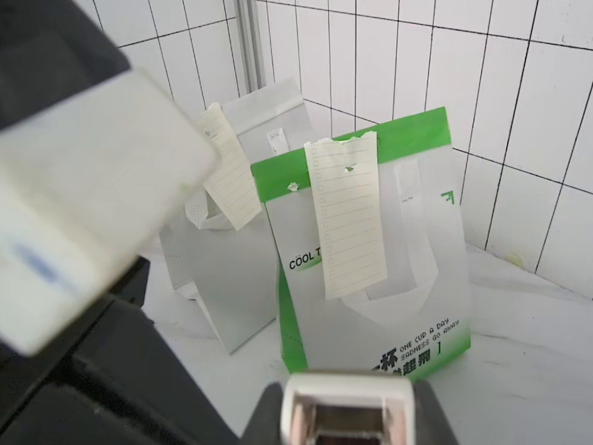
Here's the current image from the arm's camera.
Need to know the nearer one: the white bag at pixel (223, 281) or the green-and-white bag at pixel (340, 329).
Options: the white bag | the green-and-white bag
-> the green-and-white bag
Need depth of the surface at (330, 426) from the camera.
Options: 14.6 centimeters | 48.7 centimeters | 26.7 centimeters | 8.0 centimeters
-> 8.0 centimeters
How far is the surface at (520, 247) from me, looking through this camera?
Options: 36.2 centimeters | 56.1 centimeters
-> 56.1 centimeters
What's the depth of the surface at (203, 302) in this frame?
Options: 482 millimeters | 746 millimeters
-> 482 millimeters
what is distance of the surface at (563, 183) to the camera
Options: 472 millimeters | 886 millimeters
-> 472 millimeters
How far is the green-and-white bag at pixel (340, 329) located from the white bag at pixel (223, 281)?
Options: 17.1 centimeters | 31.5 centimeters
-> 17.1 centimeters
